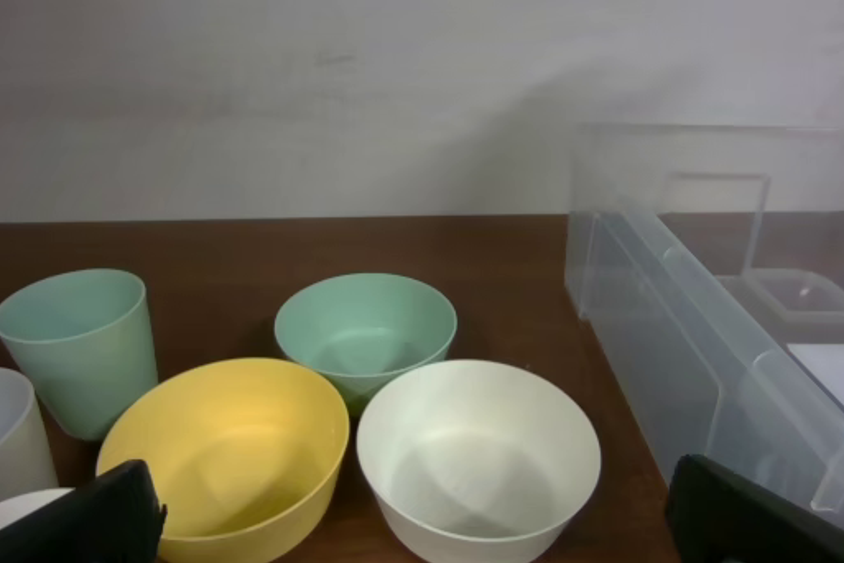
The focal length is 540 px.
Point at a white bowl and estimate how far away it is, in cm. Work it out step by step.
Location: (477, 446)
Edges: (403, 543), (540, 377)
Apparent span = sqrt((540 - 403)^2 + (543 - 377)^2) = 215 px
Actual span: about 11.6 cm
Distance = focal length * actual span / apparent span = 540 * 11.6 / 215 = 29.1 cm
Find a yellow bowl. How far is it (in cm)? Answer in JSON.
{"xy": [237, 428], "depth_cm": 32.2}
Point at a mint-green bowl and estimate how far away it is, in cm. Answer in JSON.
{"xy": [369, 323], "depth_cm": 41.6}
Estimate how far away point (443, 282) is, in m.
0.495
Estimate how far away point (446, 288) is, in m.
0.486
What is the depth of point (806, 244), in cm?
48.3
